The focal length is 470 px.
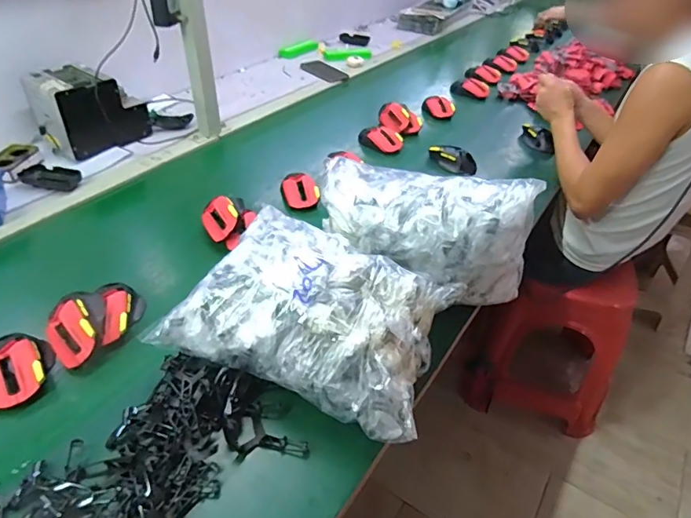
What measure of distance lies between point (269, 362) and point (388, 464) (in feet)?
2.64

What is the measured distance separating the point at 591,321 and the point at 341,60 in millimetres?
1029

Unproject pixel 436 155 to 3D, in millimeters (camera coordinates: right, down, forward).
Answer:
(201, -230, 1034)

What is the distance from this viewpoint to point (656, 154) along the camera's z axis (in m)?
0.82

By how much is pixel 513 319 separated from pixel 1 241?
1109 millimetres

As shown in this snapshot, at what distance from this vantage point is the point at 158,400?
559mm

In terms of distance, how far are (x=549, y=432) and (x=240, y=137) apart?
3.797 ft

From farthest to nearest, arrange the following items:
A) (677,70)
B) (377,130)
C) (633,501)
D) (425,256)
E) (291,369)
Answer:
(633,501)
(377,130)
(677,70)
(425,256)
(291,369)

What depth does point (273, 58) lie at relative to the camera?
145.0 cm

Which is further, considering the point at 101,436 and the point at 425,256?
the point at 425,256

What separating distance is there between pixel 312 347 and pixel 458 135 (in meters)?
0.84

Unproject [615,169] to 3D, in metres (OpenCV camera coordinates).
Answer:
(0.504, -0.168, 0.862)

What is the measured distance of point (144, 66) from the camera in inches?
40.97

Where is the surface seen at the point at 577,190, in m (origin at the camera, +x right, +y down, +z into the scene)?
(0.467, -0.138, 0.932)

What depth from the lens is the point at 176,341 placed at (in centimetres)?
57.1

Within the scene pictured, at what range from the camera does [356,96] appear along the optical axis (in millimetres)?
1369

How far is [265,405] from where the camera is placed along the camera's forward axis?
585 millimetres

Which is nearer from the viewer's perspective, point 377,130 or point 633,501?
point 377,130

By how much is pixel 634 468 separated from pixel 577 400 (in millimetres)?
249

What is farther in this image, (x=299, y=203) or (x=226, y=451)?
(x=299, y=203)

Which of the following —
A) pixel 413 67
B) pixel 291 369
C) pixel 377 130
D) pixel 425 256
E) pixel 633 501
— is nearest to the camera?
pixel 291 369

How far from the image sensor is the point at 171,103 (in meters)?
1.18

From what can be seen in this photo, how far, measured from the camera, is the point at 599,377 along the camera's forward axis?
1213 mm
